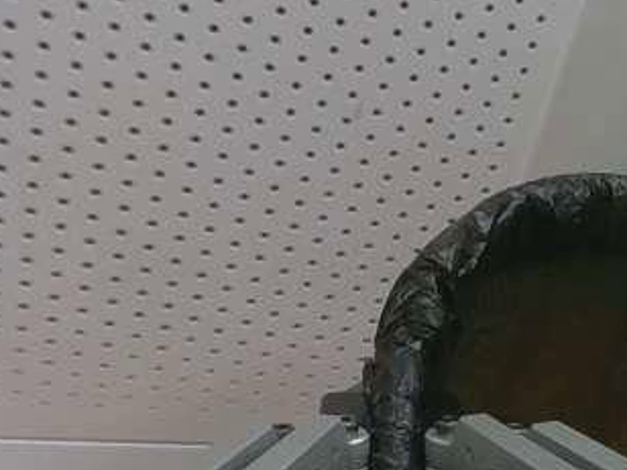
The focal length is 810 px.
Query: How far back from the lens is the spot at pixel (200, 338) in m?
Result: 0.552 meters
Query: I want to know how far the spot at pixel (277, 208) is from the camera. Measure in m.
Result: 0.517 meters
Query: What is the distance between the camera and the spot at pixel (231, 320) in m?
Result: 0.550 meters
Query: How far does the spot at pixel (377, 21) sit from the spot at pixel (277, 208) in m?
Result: 0.133 meters
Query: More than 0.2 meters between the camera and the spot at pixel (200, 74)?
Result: Yes
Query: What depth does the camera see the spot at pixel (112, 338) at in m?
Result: 0.540 meters
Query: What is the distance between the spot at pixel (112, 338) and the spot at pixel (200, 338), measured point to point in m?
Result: 0.058 meters
